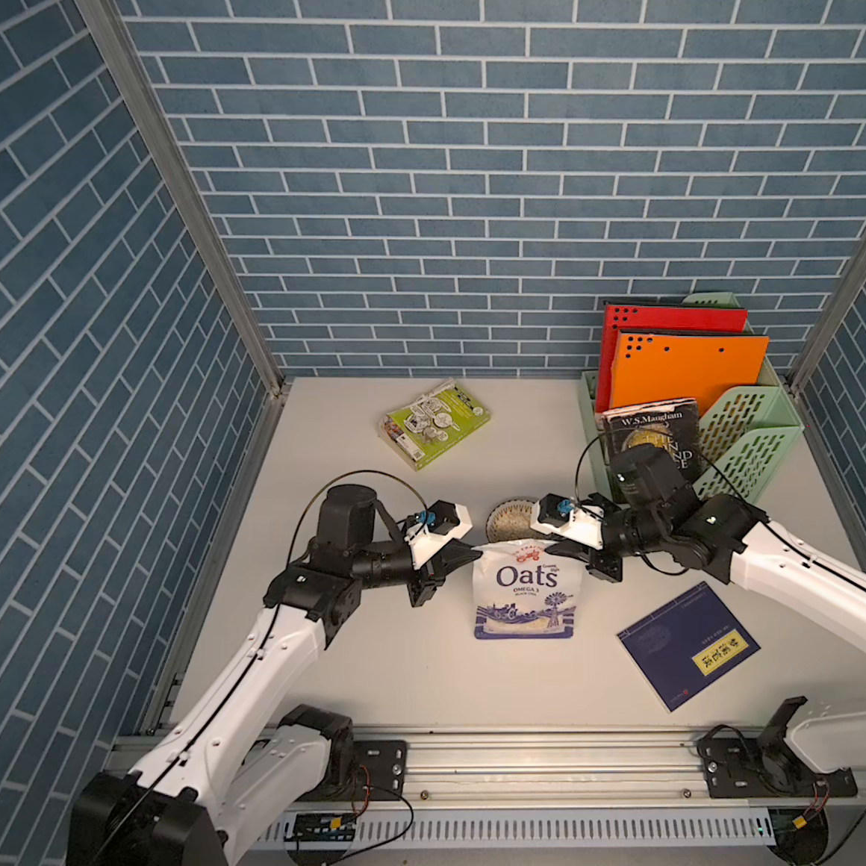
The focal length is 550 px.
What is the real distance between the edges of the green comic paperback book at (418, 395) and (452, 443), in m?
0.132
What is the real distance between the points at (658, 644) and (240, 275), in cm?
100.3
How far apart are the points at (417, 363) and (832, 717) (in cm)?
97.1
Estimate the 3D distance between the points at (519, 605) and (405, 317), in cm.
64.0
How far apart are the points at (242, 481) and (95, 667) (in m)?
0.437
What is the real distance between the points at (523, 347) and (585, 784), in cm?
80.6
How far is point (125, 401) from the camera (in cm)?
79.4
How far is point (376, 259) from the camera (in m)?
1.035
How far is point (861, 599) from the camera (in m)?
0.474
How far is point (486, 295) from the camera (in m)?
1.098
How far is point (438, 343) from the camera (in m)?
1.194
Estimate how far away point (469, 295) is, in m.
1.099
